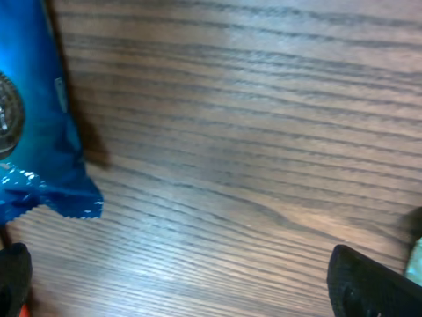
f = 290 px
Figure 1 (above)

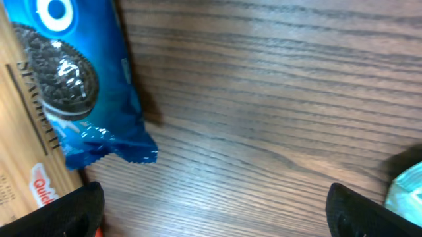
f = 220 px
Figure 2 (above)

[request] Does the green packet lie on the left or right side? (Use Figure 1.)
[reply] right
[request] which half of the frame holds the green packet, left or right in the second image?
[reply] right
